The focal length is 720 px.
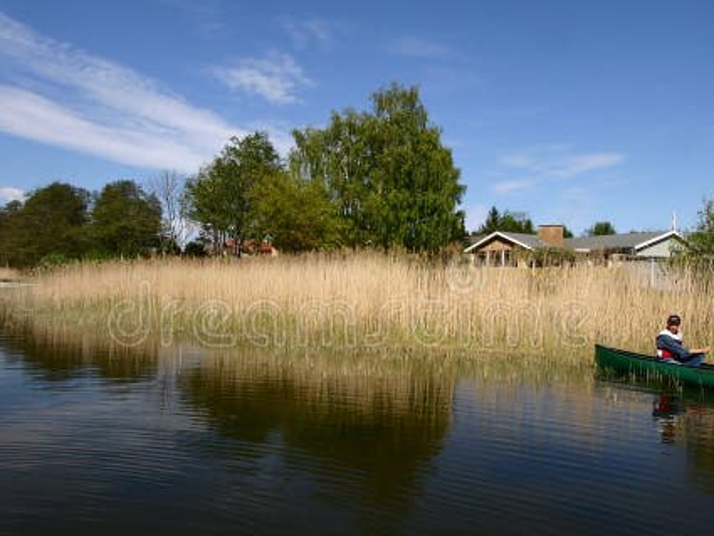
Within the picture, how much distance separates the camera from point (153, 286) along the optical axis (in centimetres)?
2108

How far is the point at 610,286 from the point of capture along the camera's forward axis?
15.1m

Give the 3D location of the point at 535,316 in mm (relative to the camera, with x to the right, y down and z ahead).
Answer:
(3681, 1021, 14870)

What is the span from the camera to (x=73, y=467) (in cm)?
601

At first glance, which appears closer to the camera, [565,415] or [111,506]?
[111,506]

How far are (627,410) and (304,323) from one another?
27.9 feet

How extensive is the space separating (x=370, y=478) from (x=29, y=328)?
1545 cm

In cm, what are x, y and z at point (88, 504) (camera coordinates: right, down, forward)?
(-193, 170, 512)

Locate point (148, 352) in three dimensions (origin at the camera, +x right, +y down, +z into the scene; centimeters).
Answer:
(-409, 166, 1413)

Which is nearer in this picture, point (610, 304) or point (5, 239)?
point (610, 304)

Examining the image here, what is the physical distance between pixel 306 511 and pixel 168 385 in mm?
5593

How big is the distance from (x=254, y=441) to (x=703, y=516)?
13.2 feet

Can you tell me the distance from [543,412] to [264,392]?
3.72m

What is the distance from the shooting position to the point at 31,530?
15.2ft

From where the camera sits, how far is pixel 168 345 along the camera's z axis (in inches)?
604

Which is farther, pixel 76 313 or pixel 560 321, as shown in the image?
pixel 76 313

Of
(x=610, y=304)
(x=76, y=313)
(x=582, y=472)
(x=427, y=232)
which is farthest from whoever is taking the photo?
(x=427, y=232)

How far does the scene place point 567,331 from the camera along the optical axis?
14759mm

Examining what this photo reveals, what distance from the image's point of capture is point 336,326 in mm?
15914

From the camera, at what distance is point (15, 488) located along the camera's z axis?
17.9 feet

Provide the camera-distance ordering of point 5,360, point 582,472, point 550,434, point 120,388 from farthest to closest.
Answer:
point 5,360 > point 120,388 > point 550,434 > point 582,472

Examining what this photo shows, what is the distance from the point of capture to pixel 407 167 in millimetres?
39387

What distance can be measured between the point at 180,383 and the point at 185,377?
631 millimetres
